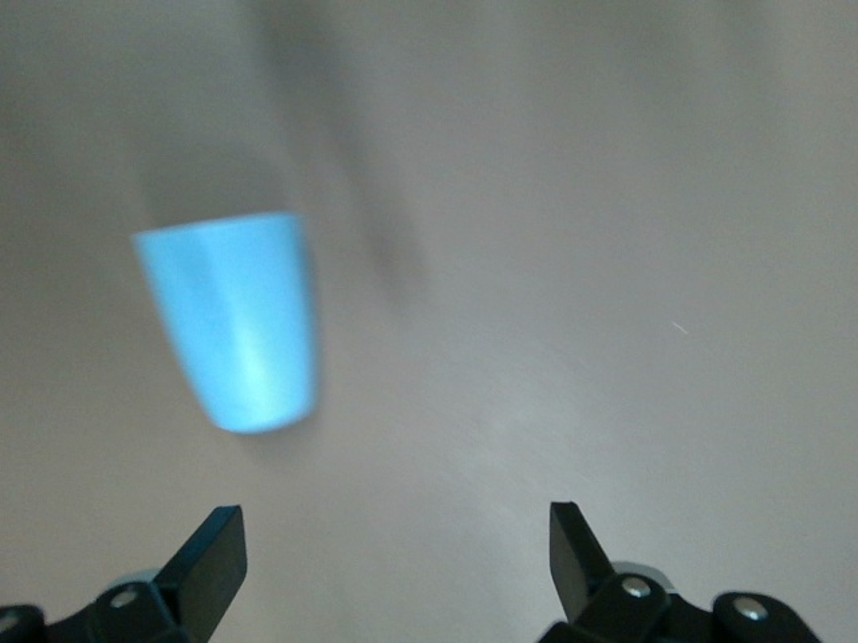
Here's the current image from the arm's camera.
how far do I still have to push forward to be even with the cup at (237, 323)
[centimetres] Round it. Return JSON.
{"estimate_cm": 11}

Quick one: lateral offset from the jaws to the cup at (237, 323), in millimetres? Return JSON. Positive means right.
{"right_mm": -87}

